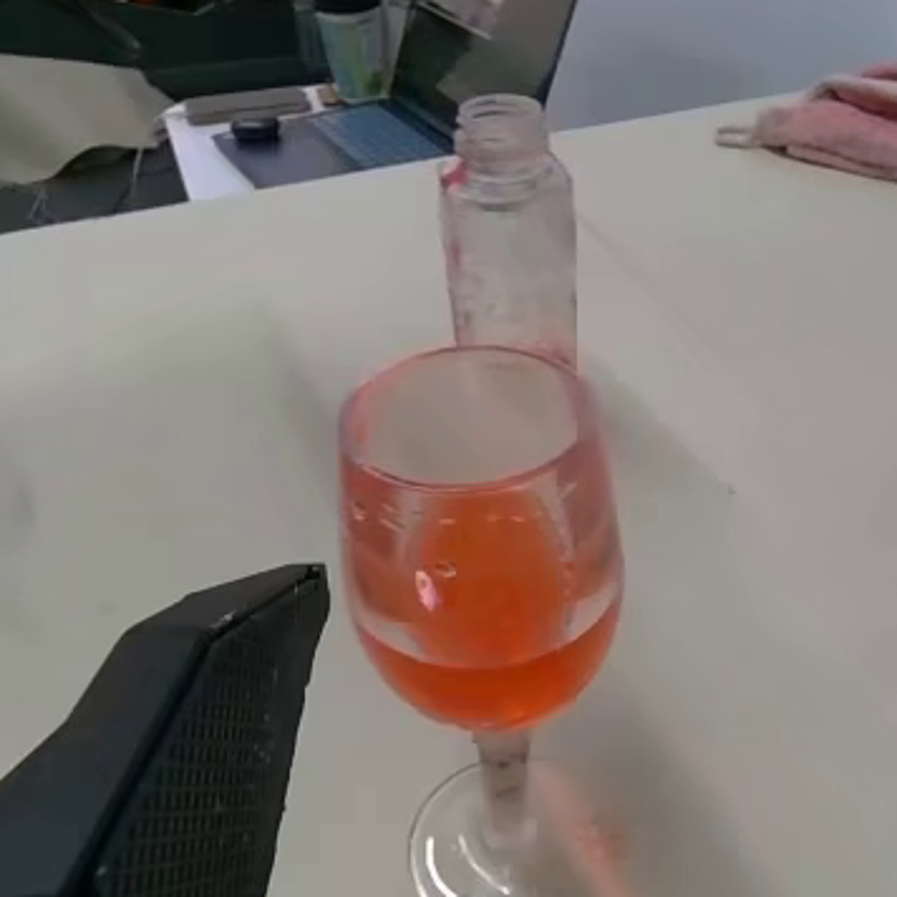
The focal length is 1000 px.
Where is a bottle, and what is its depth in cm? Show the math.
Location: (507, 187)
Edge pixels: (444, 233), (573, 230)
Size in the image = sqrt((573 - 444)^2 + (233 - 230)^2) = 129 px
Actual size: about 5.3 cm
Distance from the camera = focal length * actual size / size in the image = 1000 * 5.3 / 129 = 41.1 cm
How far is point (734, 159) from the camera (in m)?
0.76
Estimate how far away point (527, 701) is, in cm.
22.5
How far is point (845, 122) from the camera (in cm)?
74.9
